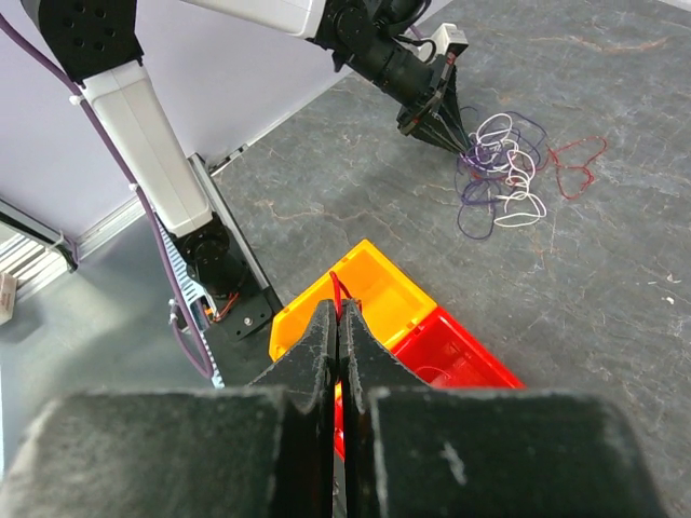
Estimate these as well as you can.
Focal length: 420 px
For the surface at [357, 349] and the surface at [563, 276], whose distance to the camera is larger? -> The surface at [563, 276] is more distant.
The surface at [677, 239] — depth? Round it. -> Looks like 45 centimeters.
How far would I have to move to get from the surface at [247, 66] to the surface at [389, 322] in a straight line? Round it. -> Looks like 53 centimeters.
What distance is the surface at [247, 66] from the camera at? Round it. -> Its depth is about 74 centimeters.
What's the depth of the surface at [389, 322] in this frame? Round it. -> The depth is 51 centimeters.
